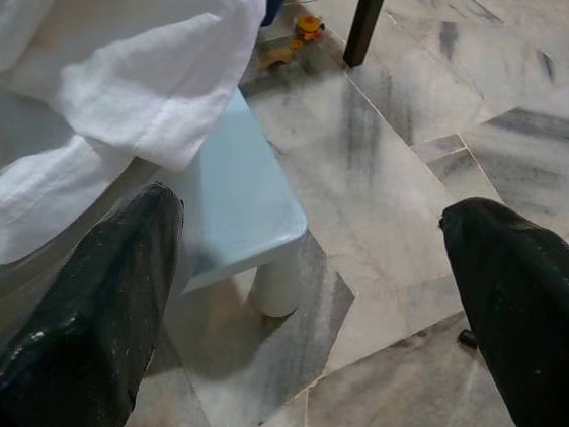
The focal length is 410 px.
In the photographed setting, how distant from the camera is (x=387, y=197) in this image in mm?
852

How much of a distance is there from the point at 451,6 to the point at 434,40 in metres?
0.177

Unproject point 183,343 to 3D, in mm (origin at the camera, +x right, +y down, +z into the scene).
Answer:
(-165, 212, 677)

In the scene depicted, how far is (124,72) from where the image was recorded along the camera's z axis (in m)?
0.133

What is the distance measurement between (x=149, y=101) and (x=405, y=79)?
0.984 metres

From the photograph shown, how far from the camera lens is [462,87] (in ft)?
3.357

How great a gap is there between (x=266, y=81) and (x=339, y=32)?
0.270 metres

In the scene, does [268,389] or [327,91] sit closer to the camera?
[268,389]

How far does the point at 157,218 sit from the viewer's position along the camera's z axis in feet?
0.275

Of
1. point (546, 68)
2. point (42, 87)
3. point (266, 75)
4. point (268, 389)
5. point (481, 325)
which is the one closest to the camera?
point (481, 325)

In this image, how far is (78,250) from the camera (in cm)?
7.0

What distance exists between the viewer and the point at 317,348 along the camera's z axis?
27.60 inches

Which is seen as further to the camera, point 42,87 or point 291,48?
point 291,48

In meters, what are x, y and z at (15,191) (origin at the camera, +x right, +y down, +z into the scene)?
(-0.085, -0.007, 0.129)

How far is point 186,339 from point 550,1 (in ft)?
4.613

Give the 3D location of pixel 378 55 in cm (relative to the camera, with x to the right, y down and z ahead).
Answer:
(23.8, -40.2, 103.9)

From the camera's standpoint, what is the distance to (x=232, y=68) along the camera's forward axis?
15.7 centimetres

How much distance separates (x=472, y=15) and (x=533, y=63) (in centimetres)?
21.9

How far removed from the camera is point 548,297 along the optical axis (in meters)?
0.066

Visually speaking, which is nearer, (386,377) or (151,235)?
(151,235)

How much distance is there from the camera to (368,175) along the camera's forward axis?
2.853ft

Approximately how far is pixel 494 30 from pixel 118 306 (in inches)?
53.24

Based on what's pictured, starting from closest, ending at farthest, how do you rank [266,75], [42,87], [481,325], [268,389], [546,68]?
[481,325] → [42,87] → [268,389] → [266,75] → [546,68]
